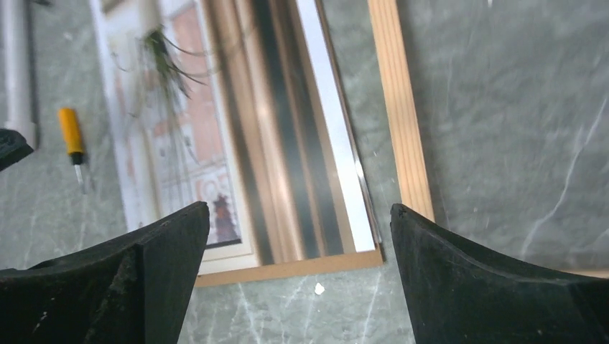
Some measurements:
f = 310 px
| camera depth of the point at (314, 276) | 277 mm. |
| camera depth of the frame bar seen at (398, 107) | 227 mm. |
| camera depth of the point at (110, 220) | 405 mm. |
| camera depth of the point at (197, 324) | 339 mm. |
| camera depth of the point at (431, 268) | 97 mm. |
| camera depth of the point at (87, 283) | 69 mm. |
